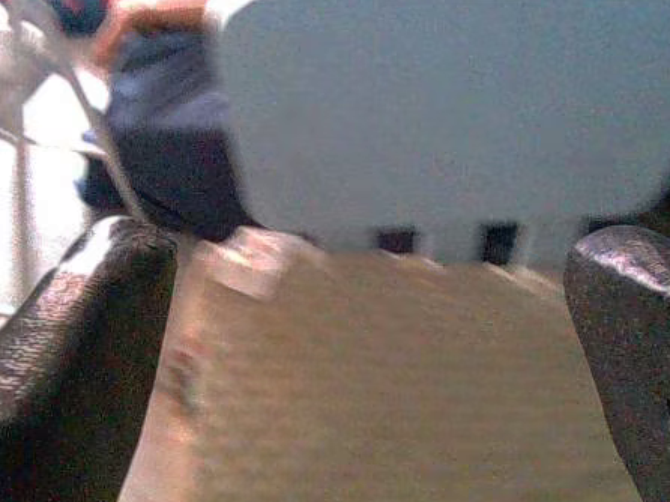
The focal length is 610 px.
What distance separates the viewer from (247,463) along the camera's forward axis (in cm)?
39.3

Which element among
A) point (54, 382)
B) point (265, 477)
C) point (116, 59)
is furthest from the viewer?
point (116, 59)

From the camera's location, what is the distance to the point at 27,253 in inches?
27.39

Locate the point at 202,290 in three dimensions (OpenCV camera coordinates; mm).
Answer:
(-100, 30, 459)

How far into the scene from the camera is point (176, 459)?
16.47 inches

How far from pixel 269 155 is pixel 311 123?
37mm

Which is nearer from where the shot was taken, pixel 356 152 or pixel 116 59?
pixel 356 152

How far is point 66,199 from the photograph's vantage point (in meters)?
1.06

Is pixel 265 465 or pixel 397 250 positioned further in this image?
pixel 397 250

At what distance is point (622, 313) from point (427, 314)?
38.0 cm

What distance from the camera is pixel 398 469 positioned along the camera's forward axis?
1.308 feet

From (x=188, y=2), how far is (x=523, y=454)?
89.9 centimetres

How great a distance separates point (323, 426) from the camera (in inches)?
16.03

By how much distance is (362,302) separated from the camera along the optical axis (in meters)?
0.46

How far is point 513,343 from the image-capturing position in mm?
457

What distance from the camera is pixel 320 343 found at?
43.8cm

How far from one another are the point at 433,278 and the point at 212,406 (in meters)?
0.19

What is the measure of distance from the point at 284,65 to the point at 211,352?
205 mm

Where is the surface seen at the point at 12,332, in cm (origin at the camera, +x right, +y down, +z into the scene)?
(-3.5, 0.9, 6.6)

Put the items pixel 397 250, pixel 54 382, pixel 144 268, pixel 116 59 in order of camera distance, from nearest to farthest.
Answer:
pixel 54 382 → pixel 144 268 → pixel 397 250 → pixel 116 59

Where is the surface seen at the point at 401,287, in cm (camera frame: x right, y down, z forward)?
(5.1, 2.8, 47.2)

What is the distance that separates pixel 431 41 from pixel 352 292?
0.19m
